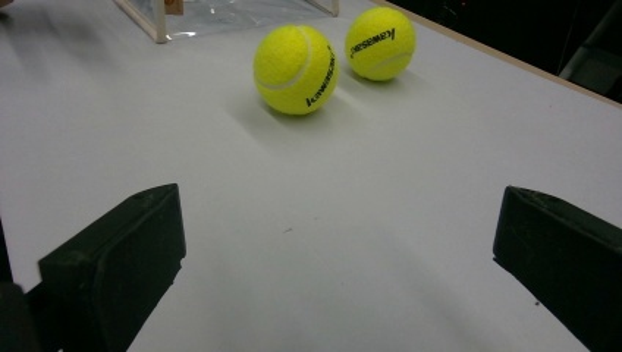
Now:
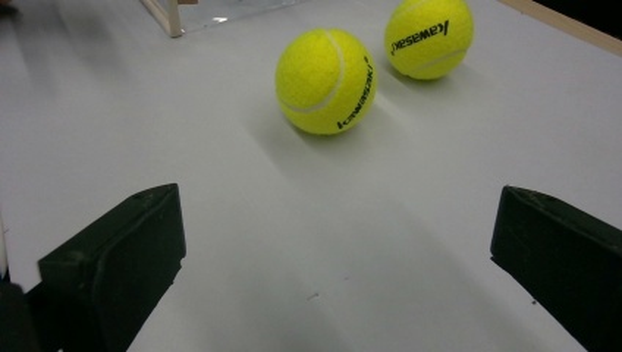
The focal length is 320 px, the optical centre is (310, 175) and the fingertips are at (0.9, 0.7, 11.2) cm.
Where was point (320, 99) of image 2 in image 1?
[292, 76]
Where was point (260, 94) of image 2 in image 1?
[239, 86]
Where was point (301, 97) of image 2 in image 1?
[276, 75]
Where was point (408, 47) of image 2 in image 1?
[364, 50]
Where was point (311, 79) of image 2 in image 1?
[284, 59]
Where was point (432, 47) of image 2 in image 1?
[383, 49]
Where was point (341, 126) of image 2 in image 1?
[309, 104]
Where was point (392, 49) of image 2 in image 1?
[351, 52]
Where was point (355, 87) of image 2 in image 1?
[321, 67]
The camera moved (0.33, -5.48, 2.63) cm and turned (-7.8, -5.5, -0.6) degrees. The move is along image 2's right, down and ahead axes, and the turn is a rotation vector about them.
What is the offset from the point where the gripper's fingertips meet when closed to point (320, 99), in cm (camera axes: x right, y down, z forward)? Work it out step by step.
In image 1: (292, 76)
Lens distortion: small
Corrected for the turn = (292, 76) rotated by (7.8, 5.5, 0.6) degrees = (324, 26)
Shift in y = 26 - 99 = -73 px
Pixels from centre = 26 - 175 = -149 px
Depth = (focal length * move down - pixels from centre * move ahead) / shift = (320 * (-5.48) - (-149) * 2.63) / (-73) = (-1753.6 - (-391.87)) / (-73) = -1361.73 / (-73) = 18.7 cm
Right of the camera = (x - centre x) * depth / focal length = (320 - 310) * 18.7 / 320 = 0.6 cm
Down from the camera = (y - centre y) * depth / focal length = (99 - 175) * 18.7 / 320 = -4.4 cm
From the fingertips = (right, down, depth) - fingertips = (0.6, -4.4, 18.7) - (0.9, 0.7, 11.2) = (-0.3, -5.1, 7.5) cm
Between the fingers? no
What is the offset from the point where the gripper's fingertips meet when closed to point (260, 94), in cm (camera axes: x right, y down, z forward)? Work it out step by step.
In image 1: (239, 86)
Lens distortion: small
Corrected for the turn = (239, 86) rotated by (7.8, 5.5, 0.6) degrees = (269, 38)
Shift in y = 38 - 94 = -56 px
Pixels from centre = 38 - 175 = -137 px
Depth = (focal length * move down - pixels from centre * move ahead) / shift = (320 * (-5.48) - (-137) * 2.63) / (-56) = (-1753.6 - (-360.31)) / (-56) = -1393.29 / (-56) = 24.9 cm
Right of the camera = (x - centre x) * depth / focal length = (260 - 310) * 24.9 / 320 = -3.9 cm
Down from the camera = (y - centre y) * depth / focal length = (94 - 175) * 24.9 / 320 = -6.3 cm
From the fingertips = (right, down, depth) - fingertips = (-3.9, -6.3, 24.9) - (0.9, 0.7, 11.2) = (-4.8, -7.0, 13.7) cm
Between the fingers? no
